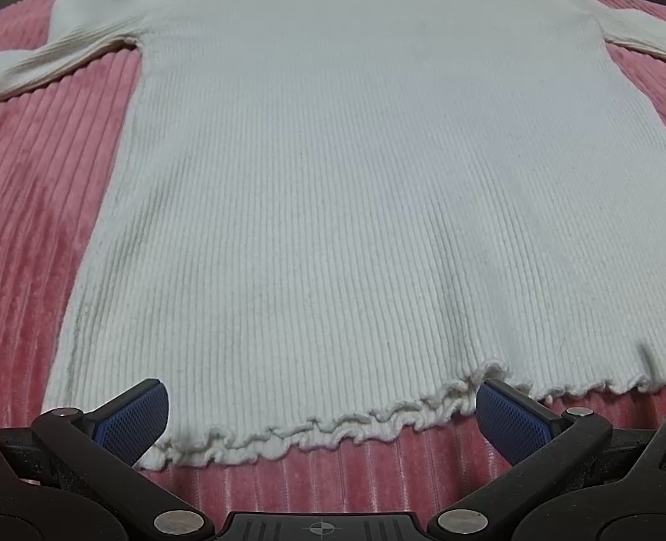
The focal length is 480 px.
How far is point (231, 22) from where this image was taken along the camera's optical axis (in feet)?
1.22

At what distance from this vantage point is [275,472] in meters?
0.17

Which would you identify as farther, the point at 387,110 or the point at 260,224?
the point at 387,110

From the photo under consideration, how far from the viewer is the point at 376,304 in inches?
8.51

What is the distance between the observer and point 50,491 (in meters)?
0.06

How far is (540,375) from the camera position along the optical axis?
196 millimetres

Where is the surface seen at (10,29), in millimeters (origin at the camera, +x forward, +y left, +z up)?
(390, 350, 263)

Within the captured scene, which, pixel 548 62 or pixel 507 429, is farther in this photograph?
pixel 548 62

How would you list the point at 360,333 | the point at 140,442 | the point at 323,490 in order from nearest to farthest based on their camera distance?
1. the point at 140,442
2. the point at 323,490
3. the point at 360,333

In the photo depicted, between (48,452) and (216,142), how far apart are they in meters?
0.23

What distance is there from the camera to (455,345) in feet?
0.67

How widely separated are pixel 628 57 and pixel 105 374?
47.7cm

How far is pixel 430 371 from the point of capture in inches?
7.76

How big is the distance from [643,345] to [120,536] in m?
0.23

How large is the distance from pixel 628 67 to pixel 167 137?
1.269ft

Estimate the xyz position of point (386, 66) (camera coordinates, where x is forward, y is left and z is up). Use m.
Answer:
(0.322, -0.039, 0.145)

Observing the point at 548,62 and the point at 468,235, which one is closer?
the point at 468,235

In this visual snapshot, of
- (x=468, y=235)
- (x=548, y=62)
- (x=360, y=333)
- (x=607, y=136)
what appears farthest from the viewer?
(x=548, y=62)

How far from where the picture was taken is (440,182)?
25.8 centimetres

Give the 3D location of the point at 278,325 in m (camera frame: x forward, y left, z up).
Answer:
(0.209, 0.024, -0.024)

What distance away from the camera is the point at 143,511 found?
6.3 cm

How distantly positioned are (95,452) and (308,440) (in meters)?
0.12

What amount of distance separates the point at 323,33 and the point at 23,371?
12.52 inches
